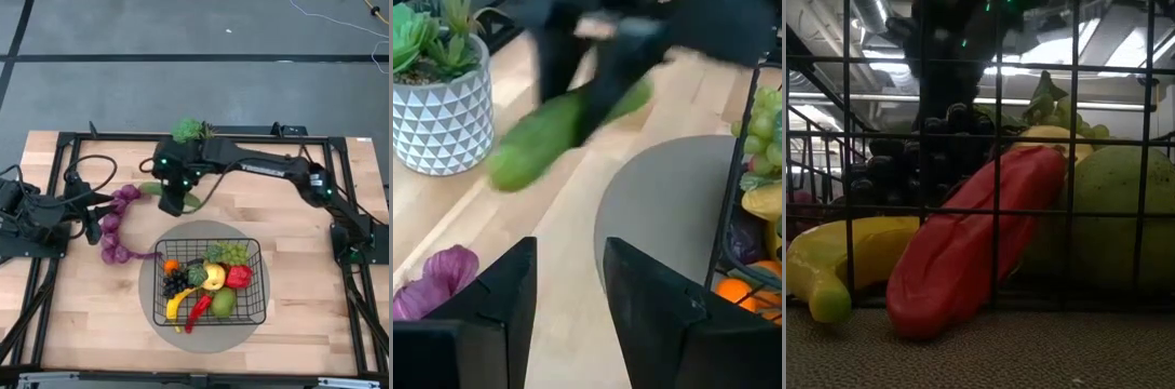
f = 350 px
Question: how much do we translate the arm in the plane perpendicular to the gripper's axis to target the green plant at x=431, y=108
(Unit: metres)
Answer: left by 0.118 m; up by 0.019 m

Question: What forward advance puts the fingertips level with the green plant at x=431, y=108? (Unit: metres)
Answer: around 0.269 m

